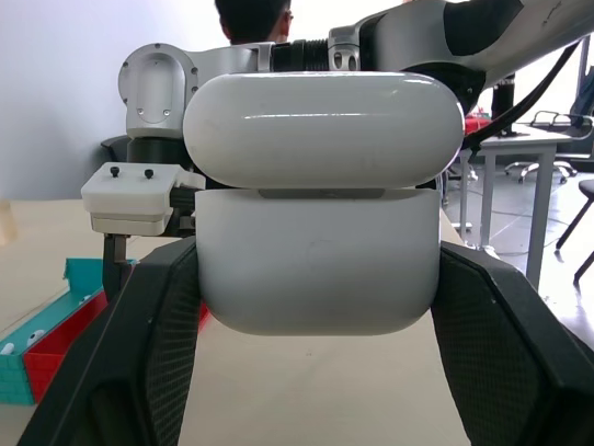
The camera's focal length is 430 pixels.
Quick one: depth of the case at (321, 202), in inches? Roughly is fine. 3
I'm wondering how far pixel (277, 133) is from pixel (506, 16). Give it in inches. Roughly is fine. 10
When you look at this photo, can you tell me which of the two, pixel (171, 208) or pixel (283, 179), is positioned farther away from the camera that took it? pixel (171, 208)
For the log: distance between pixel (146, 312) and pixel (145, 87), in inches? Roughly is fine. 10
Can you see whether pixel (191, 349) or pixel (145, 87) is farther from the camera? pixel (145, 87)
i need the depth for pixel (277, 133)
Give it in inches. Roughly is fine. 3
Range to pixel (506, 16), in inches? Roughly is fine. 10
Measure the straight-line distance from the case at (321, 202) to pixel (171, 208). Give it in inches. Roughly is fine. 7
